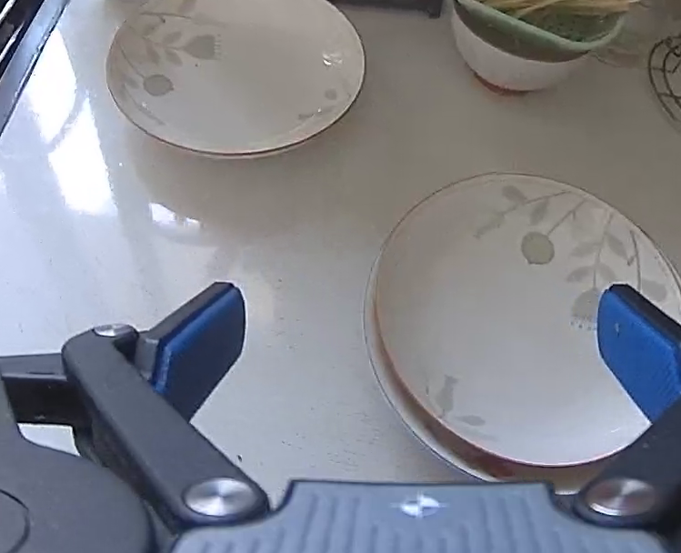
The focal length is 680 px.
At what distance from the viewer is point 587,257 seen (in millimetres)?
416

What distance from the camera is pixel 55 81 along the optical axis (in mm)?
468

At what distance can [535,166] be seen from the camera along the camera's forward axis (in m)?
0.472

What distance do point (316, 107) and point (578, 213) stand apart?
194 millimetres

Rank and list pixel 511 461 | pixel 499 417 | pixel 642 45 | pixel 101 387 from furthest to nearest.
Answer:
pixel 642 45
pixel 499 417
pixel 511 461
pixel 101 387

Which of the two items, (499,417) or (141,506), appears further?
(499,417)

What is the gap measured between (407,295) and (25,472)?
13.03 inches

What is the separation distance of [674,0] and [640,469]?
553 mm

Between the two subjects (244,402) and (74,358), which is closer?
(74,358)

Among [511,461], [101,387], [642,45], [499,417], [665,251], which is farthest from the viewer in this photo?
[642,45]

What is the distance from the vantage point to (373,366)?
38.5cm

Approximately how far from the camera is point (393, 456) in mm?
357

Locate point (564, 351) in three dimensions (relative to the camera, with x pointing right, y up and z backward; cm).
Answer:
(13.0, -4.8, -39.1)

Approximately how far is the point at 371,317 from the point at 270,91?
0.208 m

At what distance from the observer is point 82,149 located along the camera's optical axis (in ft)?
1.441

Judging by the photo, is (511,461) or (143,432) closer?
(143,432)

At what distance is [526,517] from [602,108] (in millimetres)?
513

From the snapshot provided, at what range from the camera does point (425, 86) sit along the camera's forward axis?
1.643ft

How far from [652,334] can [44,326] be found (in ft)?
1.142

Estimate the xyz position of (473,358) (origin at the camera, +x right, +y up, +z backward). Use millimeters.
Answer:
(74, -48, -384)

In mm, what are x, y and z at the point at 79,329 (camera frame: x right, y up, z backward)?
(-150, -36, -375)

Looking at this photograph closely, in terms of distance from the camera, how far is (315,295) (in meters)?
0.403

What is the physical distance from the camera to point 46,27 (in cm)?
49.8
